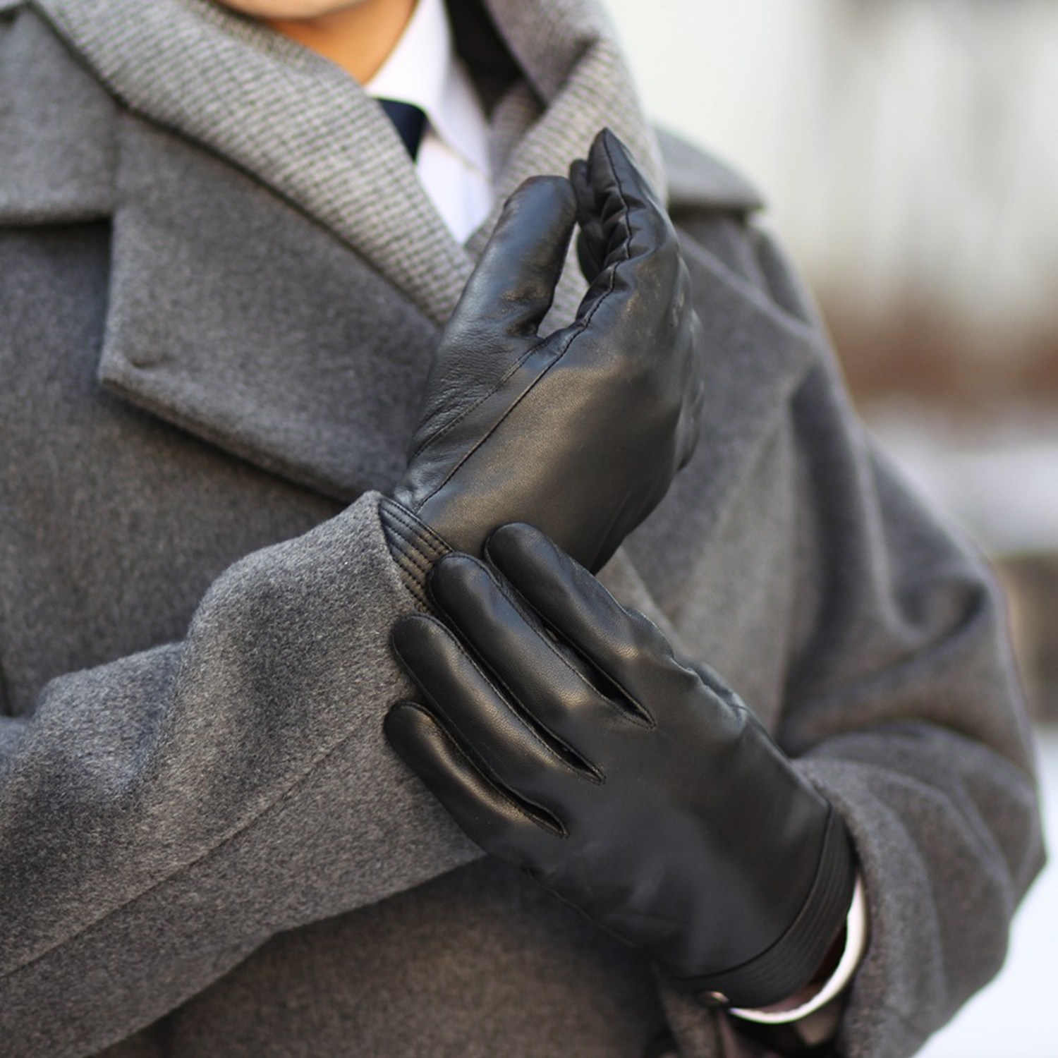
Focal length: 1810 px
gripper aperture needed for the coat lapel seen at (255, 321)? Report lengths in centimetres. 11.2 centimetres wide.
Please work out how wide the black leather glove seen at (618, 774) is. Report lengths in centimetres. It measures about 10.6 centimetres.
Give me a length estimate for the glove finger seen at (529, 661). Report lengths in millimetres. It's about 97 millimetres long.
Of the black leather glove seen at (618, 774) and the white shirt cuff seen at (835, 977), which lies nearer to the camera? That would be the black leather glove.
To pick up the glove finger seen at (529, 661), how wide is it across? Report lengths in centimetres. The glove finger seen at (529, 661): about 2.6 centimetres.
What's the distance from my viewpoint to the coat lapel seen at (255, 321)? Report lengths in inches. Somewhere near 32.1 inches.
